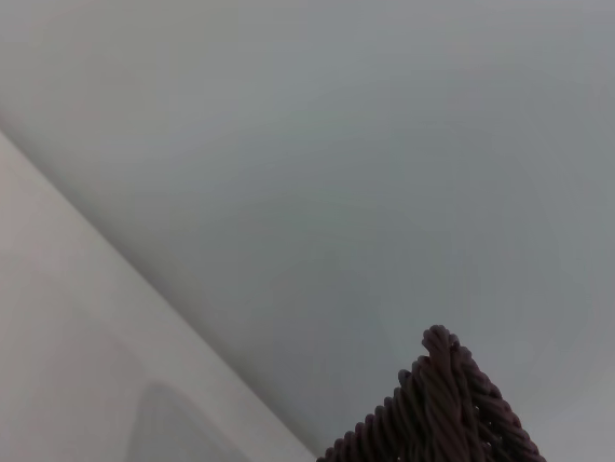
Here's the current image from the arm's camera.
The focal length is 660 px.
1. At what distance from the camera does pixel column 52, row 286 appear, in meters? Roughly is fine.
0.31 m
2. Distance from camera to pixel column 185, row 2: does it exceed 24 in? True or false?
false
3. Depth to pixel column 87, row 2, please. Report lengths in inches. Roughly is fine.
12 in
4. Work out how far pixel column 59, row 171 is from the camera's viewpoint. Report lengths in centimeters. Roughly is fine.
34 cm
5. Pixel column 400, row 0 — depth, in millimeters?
321 mm
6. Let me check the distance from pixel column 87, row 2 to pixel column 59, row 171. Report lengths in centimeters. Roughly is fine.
9 cm
